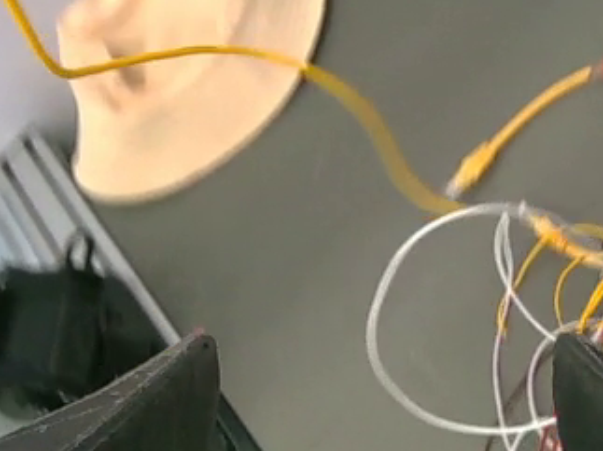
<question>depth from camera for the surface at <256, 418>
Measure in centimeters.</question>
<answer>Roughly 49.0 cm</answer>
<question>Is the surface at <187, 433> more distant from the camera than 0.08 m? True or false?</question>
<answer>True</answer>
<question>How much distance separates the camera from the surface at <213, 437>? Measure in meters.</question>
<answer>Roughly 0.496 m</answer>
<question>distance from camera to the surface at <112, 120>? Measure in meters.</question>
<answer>Roughly 0.607 m</answer>
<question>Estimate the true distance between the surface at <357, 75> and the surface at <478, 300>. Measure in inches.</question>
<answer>Roughly 8.5 in</answer>
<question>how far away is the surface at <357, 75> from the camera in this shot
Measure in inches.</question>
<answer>Roughly 22.3 in</answer>
